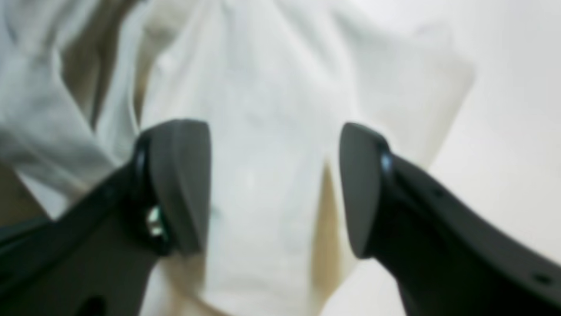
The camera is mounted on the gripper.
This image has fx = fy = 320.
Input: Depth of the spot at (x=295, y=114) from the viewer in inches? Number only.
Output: 7.2
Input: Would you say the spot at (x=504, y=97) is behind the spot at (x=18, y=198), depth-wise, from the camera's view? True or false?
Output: false
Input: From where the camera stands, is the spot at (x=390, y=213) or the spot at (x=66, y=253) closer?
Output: spot at (x=66, y=253)
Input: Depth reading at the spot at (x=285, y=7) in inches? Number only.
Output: 7.0
